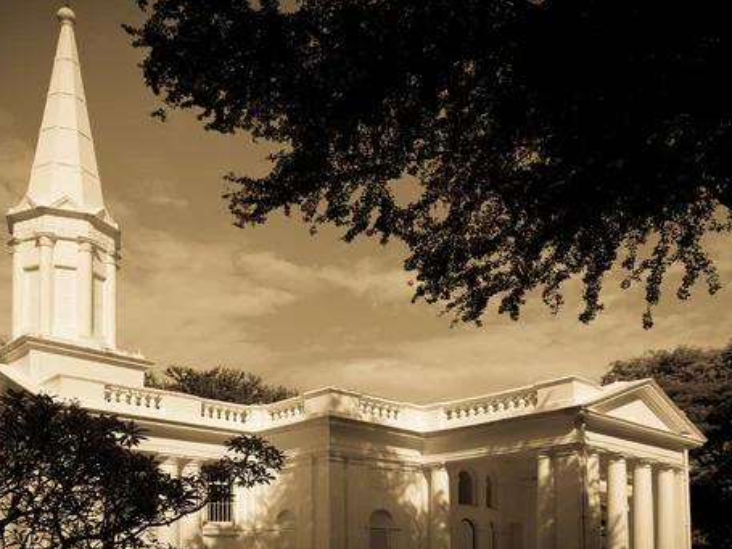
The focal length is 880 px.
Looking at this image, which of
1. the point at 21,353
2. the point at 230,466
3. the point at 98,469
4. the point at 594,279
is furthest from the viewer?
the point at 21,353

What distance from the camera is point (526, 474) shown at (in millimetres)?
31734

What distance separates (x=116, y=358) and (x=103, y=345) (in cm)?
59

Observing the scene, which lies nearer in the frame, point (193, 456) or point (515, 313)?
point (515, 313)

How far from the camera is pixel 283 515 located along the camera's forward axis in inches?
1073

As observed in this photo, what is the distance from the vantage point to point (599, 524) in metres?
24.2

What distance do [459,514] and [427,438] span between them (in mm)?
3717

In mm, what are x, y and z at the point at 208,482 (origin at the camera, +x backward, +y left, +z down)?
(-11494, 2065, 2719)

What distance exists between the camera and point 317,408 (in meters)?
26.5

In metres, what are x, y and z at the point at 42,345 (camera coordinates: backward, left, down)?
(-25.79, 9.49, 2.08)

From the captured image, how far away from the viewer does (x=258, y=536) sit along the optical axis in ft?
89.2

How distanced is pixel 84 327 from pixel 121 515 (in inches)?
744

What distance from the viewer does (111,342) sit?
92.4 ft

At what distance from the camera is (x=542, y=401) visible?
84.1ft

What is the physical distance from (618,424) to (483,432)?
398 centimetres

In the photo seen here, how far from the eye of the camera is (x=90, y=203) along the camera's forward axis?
1125 inches

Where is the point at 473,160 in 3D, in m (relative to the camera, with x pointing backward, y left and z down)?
(-13.80, -1.69, -1.79)

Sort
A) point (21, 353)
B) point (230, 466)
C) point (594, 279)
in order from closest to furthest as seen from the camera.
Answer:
point (230, 466) → point (594, 279) → point (21, 353)

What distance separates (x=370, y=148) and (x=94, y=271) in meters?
17.4

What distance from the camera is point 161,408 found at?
1026 inches

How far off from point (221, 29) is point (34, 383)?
16811 millimetres

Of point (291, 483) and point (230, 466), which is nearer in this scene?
point (230, 466)

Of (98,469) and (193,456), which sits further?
(193,456)
